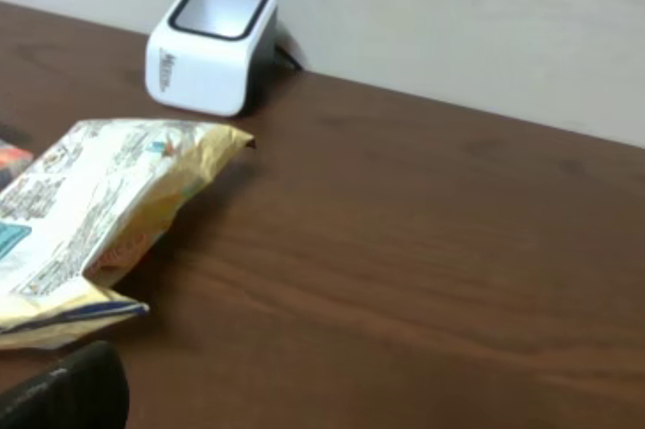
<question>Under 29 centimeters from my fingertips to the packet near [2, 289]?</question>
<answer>Yes.</answer>
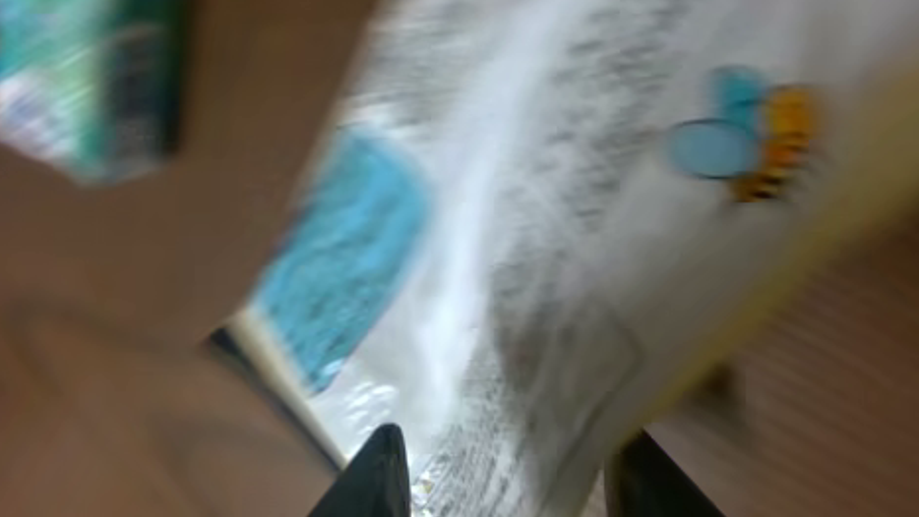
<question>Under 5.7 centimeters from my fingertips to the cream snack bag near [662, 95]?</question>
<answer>No.</answer>
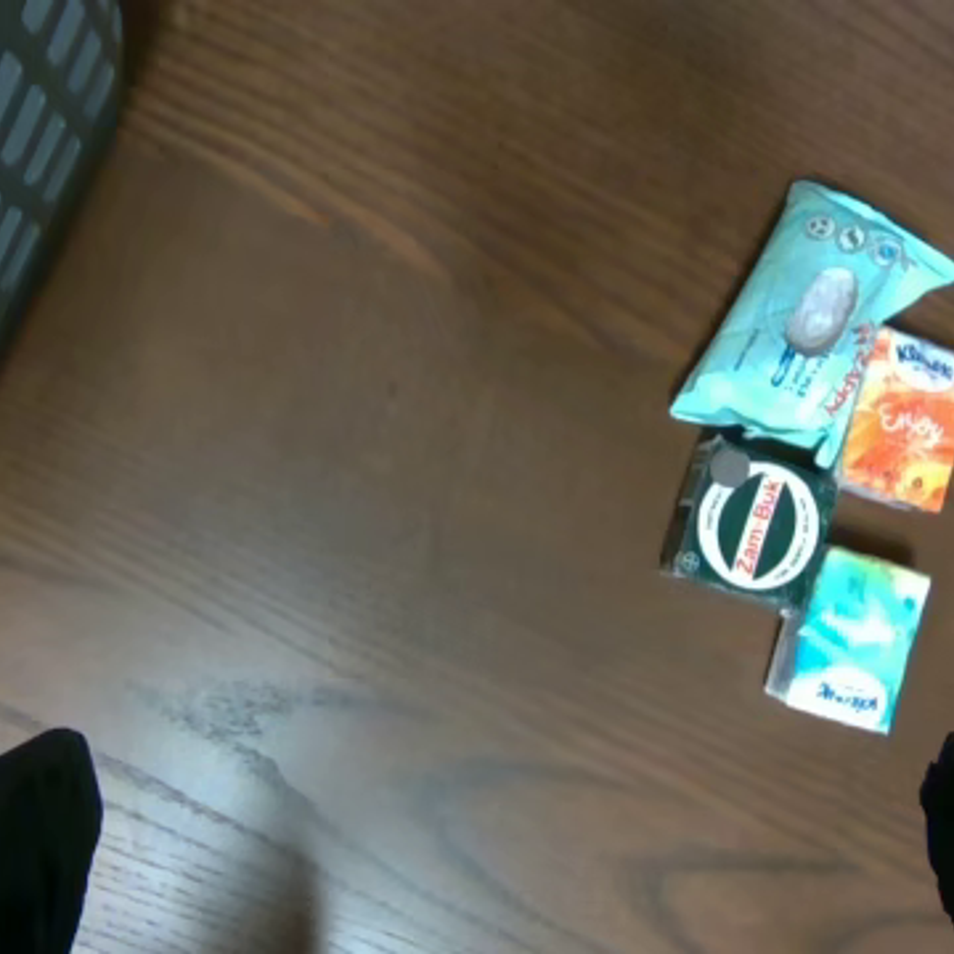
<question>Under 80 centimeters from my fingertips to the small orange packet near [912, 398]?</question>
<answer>Yes.</answer>
